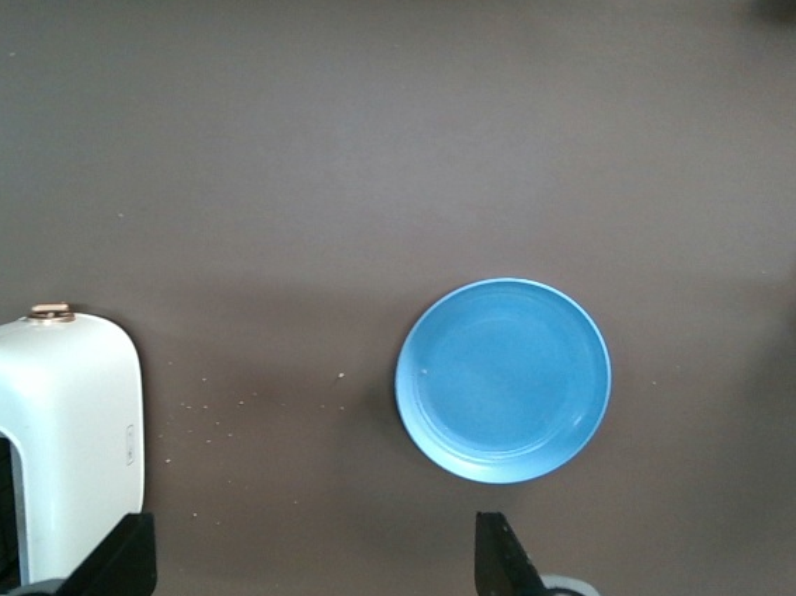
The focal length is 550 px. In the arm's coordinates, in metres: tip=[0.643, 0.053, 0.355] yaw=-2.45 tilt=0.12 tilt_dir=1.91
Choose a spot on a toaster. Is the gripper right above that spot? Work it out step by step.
Toaster: at (30, 425)
Going straight down, the gripper lands at: (355, 309)
Offset right in the image ≈ -0.222 m
Offset up in the image ≈ -0.049 m
Image right, in the arm's axes = (cos(yaw), sin(yaw)) = (cos(-2.45), sin(-2.45)) = (-0.770, -0.638)
Image up, in the arm's axes = (-sin(yaw), cos(yaw)) = (0.638, -0.770)
Move = offset right × image right + offset up × image up = -0.222 × (-0.770, -0.638) + (-0.049) × (0.638, -0.770) = (0.140, 0.179) m
Goal = tip + move = (0.643, 0.053) + (0.140, 0.179) = (0.783, 0.232) m
Length of the move = √(0.140² + 0.179²) = 0.227 m
Lined up (within 0.02 m)? 0.227 ≥ 0.02, so no
